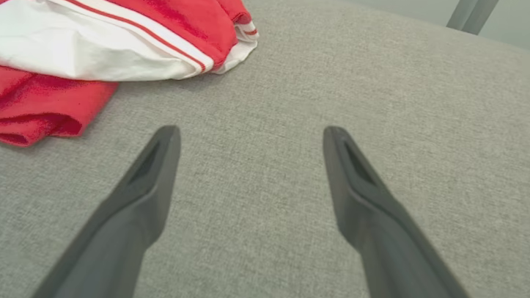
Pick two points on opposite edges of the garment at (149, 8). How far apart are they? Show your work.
Real size ~ 17.8 cm
Opposite edges: (6, 1), (248, 13)
Apparent size = sqrt((248 - 6)**2 + (13 - 1)**2) = 242 px
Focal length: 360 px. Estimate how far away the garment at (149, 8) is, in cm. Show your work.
Depth = focal length * real size / apparent size = 360 * 17.8 / 242 = 26.5 cm
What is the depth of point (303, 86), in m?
0.265
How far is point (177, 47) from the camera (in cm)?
24.5
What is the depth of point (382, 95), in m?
0.268
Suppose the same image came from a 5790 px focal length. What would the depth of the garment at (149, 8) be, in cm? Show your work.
Depth = focal length * real size / apparent size = 5790 * 17.8 / 242 = 425.9 cm
